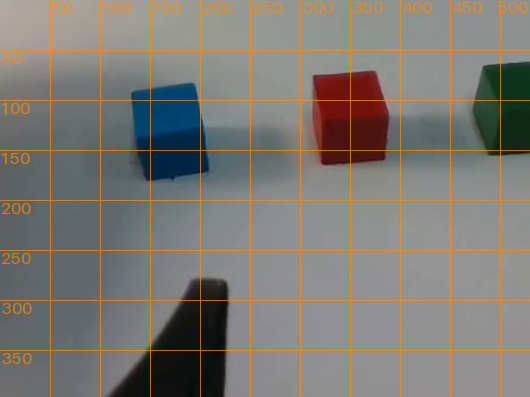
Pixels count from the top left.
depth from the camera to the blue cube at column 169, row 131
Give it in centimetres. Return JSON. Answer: {"result_cm": 50.4}
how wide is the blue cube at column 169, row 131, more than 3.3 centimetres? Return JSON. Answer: {"result": true}
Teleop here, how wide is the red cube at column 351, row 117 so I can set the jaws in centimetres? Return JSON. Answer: {"result_cm": 5.8}
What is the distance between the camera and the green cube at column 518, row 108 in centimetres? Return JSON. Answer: {"result_cm": 50.0}
